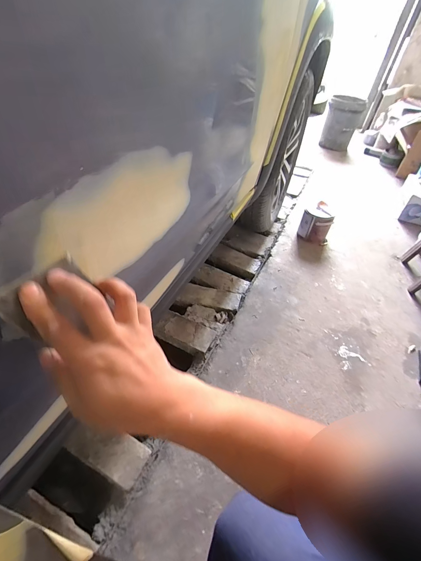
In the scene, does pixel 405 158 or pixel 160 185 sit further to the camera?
pixel 405 158

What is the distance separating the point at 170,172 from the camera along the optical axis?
0.361 m

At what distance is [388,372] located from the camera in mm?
915

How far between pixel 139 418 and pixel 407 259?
4.969 ft

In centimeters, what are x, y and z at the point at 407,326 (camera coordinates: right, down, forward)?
(79.0, 18.7, 104.6)

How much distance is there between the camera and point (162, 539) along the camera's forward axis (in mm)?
603

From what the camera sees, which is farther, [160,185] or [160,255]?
[160,255]

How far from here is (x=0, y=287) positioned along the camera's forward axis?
205mm

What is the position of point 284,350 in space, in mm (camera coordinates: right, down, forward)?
(269, 255, 955)

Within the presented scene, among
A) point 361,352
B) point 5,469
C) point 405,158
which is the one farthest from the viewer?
point 405,158

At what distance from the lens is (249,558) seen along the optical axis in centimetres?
39.7

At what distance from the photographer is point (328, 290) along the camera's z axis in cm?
116.3

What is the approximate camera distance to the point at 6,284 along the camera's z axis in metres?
0.207

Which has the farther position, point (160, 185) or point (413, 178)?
point (413, 178)

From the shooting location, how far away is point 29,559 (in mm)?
173

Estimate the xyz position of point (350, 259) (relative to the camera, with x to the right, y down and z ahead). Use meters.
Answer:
(0.689, -0.100, 1.296)

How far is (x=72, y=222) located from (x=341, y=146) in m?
2.621

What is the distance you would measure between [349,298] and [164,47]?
3.524 feet

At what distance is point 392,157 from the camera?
2.172 metres

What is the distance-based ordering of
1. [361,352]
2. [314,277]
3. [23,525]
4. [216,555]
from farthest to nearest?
1. [314,277]
2. [361,352]
3. [216,555]
4. [23,525]

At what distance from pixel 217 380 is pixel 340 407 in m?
0.399

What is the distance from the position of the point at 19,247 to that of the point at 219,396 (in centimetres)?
21.5

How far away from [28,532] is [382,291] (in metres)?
1.332
